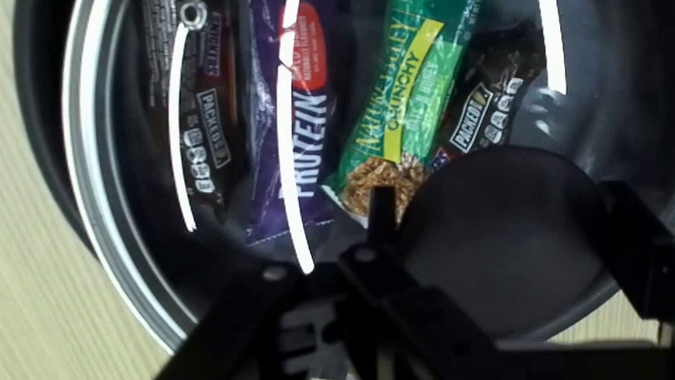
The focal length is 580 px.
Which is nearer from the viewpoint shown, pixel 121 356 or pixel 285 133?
pixel 285 133

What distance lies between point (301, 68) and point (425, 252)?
0.444 feet

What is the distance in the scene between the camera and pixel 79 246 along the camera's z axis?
0.349 meters

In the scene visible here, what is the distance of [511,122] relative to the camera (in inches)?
10.98

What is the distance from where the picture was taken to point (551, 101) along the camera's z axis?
11.31 inches

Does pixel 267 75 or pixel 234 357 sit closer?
pixel 234 357

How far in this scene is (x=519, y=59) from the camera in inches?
10.74

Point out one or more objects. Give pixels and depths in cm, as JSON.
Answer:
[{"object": "purple bar", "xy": [305, 90], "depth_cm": 26.2}, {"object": "black lid knob", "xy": [502, 240], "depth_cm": 14.9}, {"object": "brown bar", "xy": [203, 106], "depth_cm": 27.3}, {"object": "green bar", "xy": [419, 54], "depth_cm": 24.7}]

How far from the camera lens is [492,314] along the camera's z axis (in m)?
0.152

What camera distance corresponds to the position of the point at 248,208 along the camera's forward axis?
298 millimetres

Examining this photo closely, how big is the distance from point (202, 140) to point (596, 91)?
0.641 ft

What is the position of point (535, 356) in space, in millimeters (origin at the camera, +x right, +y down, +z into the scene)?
(33, 28, 95)

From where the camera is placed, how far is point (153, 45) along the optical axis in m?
0.254

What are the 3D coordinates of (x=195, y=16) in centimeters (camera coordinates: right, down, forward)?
(-6.1, -7.6, 25.4)

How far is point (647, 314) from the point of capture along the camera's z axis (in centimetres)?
13.3

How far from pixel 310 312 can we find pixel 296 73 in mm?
162

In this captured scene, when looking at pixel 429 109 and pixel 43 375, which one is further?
pixel 43 375

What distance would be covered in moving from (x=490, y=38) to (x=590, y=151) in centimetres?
7.8
